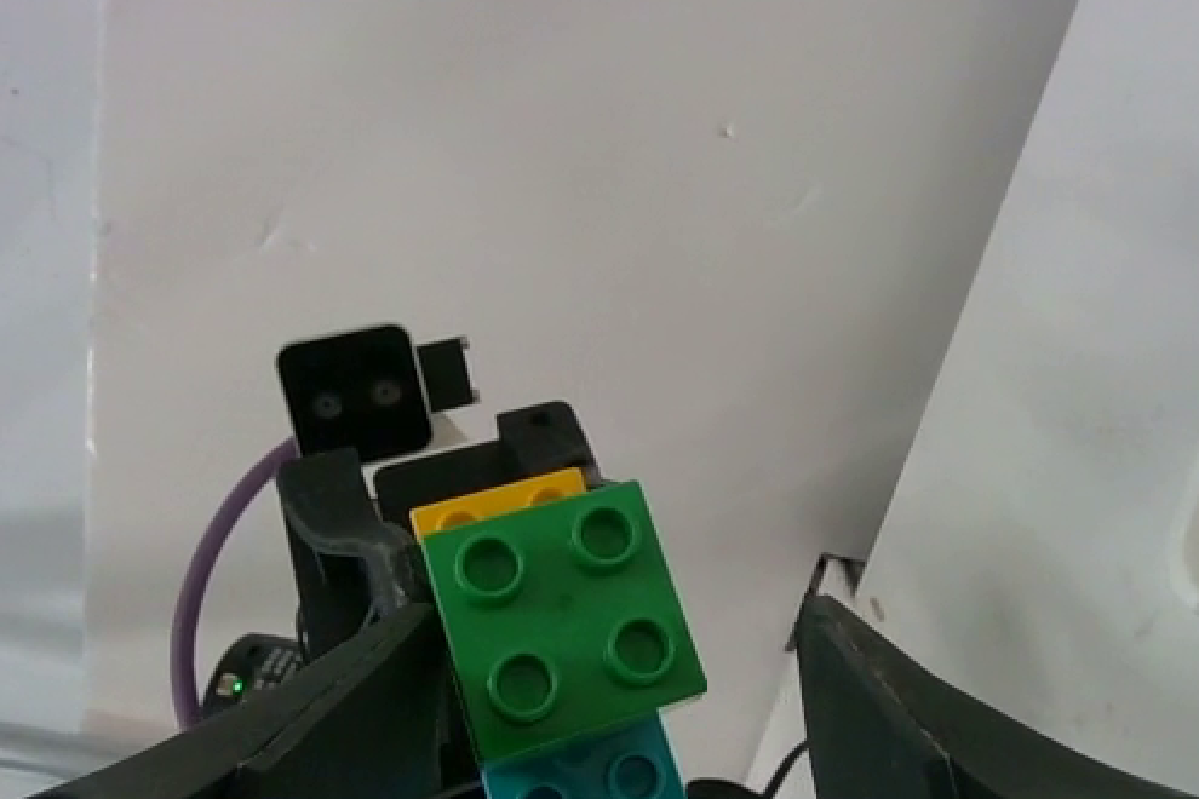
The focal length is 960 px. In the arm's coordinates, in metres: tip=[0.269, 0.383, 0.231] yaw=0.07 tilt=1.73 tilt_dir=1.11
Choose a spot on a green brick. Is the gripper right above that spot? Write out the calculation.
Green brick: pixel (565, 625)
Spot straight below the gripper: right of the picture
Offset right in the picture ≈ 0.004 m
Offset up in the picture ≈ -0.014 m
Picture right, in the arm's axes = (cos(yaw), sin(yaw)) = (cos(0.07), sin(0.07)) = (0.998, 0.070)
Picture up, in the arm's axes = (-sin(yaw), cos(yaw)) = (-0.070, 0.998)
Move = offset right * picture right + offset up * picture up = 0.004 * (0.998, 0.070) + (-0.014) * (-0.070, 0.998) = (0.005, -0.014) m
Goal = tip + move = (0.269, 0.383) + (0.005, -0.014) = (0.274, 0.369) m
Length of the move = sqrt(0.005^2 + (-0.014)^2) = 0.015 m
Lined up (within 0.02 m)? 0.015 < 0.02, so yes
